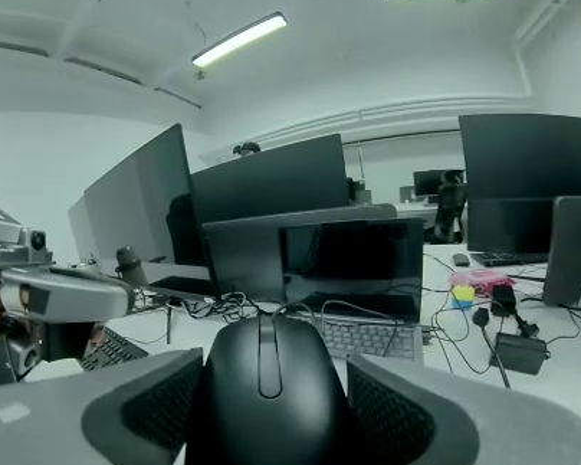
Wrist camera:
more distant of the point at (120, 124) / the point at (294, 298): The point at (120, 124)
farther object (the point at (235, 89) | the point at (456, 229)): The point at (235, 89)
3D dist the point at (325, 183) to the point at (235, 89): 12 feet
